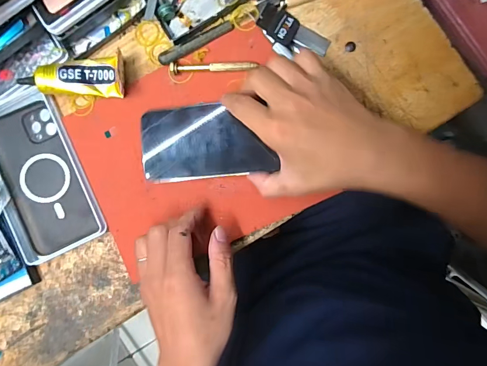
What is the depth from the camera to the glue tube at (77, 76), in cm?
37.6
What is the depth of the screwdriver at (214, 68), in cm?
36.5
